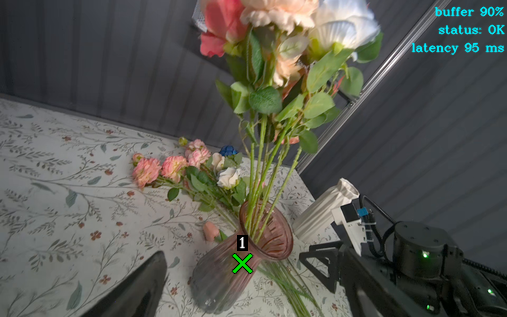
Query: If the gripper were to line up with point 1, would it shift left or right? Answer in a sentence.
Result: To bring the tool in line with point 1, nudge it left.
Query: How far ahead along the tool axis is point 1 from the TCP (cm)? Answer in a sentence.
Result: The remaining forward travel before the fingers are even with point 1 is 11.8 centimetres.
